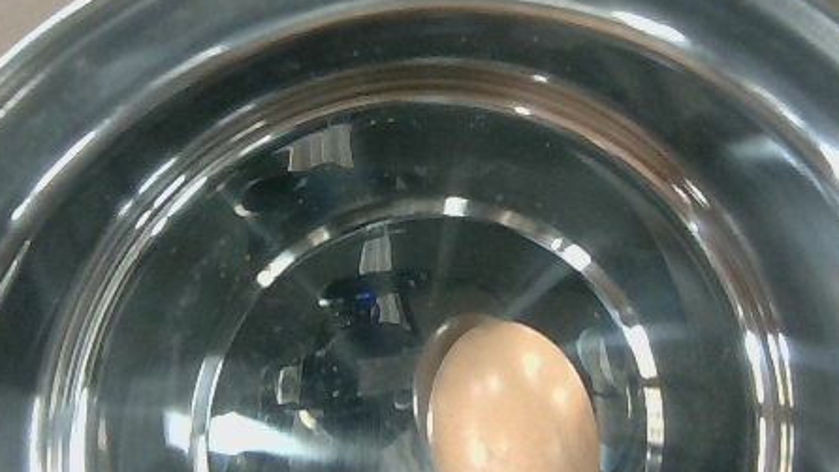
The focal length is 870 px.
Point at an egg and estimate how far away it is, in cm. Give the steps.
Location: (512, 435)
Edges: (427, 436), (597, 436)
Size in pixels = 597 - 427 = 170 px
Physical size ~ 4.6 cm
Depth = focal length * physical size / size in pixels = 870 * 4.6 / 170 = 23.5 cm
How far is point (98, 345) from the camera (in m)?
0.21
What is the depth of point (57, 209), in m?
0.17
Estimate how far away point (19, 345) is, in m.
0.18
